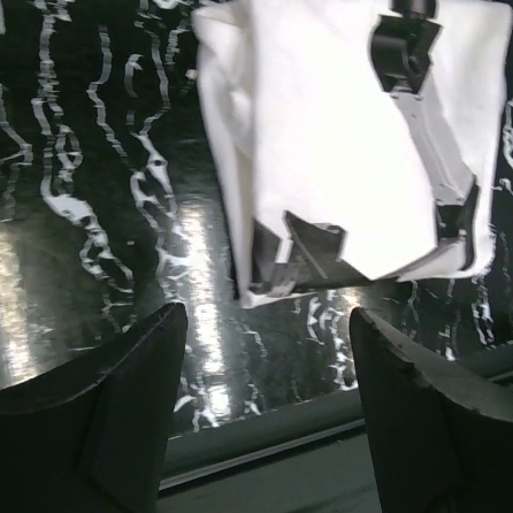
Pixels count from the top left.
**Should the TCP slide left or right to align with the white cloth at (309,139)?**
Aligning the TCP with the white cloth at (309,139) requires a shift to the right.

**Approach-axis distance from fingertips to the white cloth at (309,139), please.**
Depth-wise, along the approach, the white cloth at (309,139) lies in front of the fingers by 0.175 metres.

